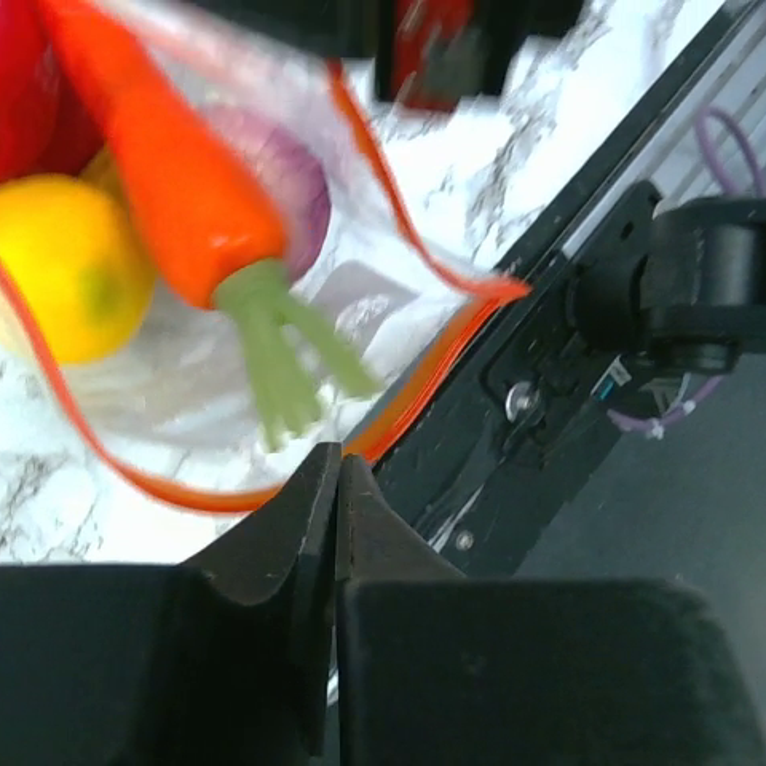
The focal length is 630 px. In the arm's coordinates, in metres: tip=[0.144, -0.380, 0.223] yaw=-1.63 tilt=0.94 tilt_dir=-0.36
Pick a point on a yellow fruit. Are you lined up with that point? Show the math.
Yellow fruit: at (59, 232)
Going straight down, the gripper lands at: (210, 428)
Offset right in the picture ≈ -0.067 m
Offset up in the picture ≈ 0.075 m
Picture right, in the arm's axes = (cos(yaw), sin(yaw)) = (cos(-1.63), sin(-1.63)) = (-0.059, -0.998)
Picture up, in the arm's axes = (-sin(yaw), cos(yaw)) = (0.998, -0.059)
Move = offset right · picture right + offset up · picture up = -0.067 · (-0.059, -0.998) + 0.075 · (0.998, -0.059) = (0.079, 0.062) m
New position = tip + move = (0.144, -0.380) + (0.079, 0.062) = (0.223, -0.318) m
Distance to move = √(0.079² + 0.062²) = 0.100 m
Lined up (within 0.02 m)? 0.100 ≥ 0.02, so no
